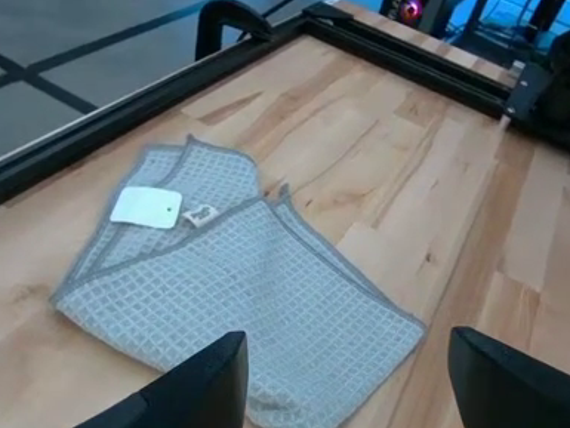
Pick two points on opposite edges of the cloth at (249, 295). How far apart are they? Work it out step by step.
Actual span ≈ 21.3 cm
Endpoints: (139, 227), (385, 378)
Span in the image = sqrt((385 - 139)^2 + (378 - 227)^2) = 289 px
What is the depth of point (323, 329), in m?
0.34
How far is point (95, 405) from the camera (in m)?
0.28
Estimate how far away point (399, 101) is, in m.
0.62
